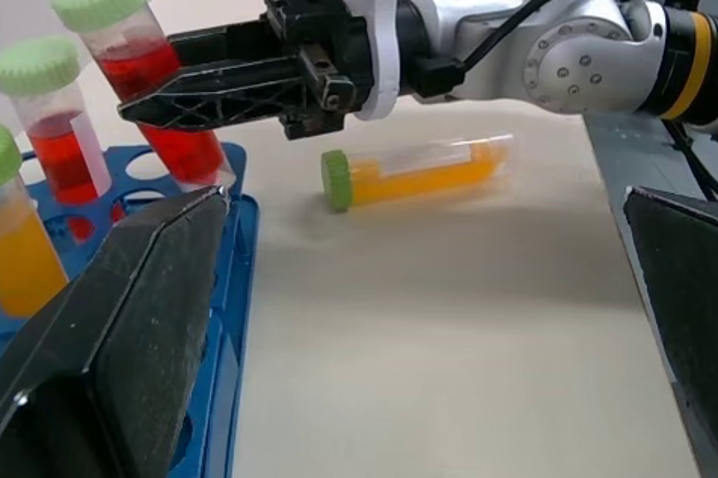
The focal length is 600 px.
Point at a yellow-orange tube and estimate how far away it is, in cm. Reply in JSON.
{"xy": [412, 171], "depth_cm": 33.6}
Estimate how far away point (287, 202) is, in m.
0.347
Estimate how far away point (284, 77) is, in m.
0.249
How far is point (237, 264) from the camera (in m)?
0.289
